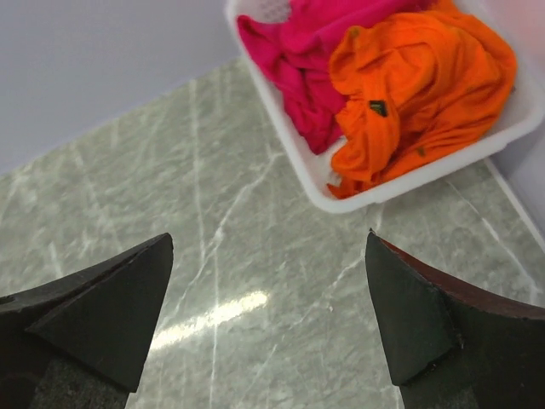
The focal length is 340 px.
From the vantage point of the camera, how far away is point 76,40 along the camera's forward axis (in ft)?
1.43

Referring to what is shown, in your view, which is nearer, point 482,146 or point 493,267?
point 482,146

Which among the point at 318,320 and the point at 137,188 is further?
the point at 137,188

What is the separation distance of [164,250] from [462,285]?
0.364 feet

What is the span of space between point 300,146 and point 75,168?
410 mm

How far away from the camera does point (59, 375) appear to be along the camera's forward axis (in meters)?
0.07

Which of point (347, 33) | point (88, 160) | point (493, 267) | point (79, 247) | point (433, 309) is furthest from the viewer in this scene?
point (88, 160)

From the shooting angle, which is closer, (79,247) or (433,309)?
(433,309)

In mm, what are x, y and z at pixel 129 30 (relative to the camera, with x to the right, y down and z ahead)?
(-204, -235, 450)

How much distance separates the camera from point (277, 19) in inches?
18.34

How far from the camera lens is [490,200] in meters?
0.42

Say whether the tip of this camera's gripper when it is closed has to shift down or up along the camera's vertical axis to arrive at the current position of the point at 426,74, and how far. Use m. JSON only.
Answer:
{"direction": "up", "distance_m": 0.141}

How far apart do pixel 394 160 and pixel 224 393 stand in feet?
1.17

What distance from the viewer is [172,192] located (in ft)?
1.69

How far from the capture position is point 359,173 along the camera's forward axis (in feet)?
1.26

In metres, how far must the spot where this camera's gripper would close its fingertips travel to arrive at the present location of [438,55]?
0.27

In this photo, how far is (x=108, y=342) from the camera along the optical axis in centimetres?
9.6

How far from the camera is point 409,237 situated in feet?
1.41

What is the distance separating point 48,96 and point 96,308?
53.7cm

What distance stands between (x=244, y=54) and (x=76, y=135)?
1.167 feet

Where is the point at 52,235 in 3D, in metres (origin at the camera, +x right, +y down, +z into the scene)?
(-0.370, 0.053, 0.541)

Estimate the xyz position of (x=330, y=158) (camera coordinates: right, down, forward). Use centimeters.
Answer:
(6.3, -5.4, 40.8)

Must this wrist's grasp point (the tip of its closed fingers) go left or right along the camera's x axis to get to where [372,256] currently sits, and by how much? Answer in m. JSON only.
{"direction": "right", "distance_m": 0.044}

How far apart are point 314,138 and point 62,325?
38.1 centimetres

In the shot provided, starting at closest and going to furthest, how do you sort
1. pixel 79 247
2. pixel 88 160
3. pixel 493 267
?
pixel 493 267 < pixel 79 247 < pixel 88 160

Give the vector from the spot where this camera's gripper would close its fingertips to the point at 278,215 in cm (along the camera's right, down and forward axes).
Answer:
(0.5, -0.2, 32.3)

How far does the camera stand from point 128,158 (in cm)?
54.9
